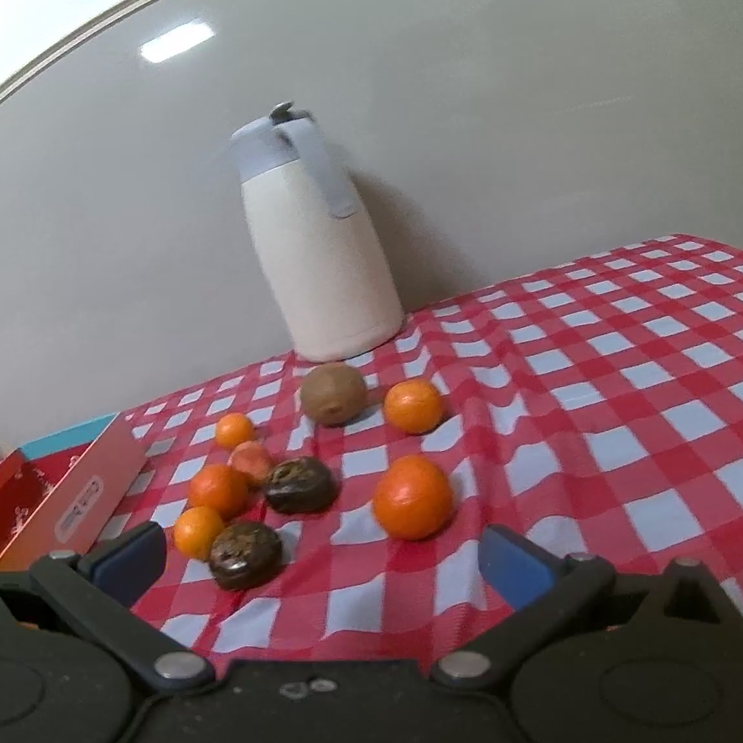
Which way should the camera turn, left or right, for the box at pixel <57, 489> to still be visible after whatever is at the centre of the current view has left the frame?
Left.
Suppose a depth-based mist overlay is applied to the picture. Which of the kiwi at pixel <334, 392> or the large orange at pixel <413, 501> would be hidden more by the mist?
The kiwi.
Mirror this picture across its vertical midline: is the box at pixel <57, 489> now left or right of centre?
Right.
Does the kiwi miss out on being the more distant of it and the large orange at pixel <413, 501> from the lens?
No.
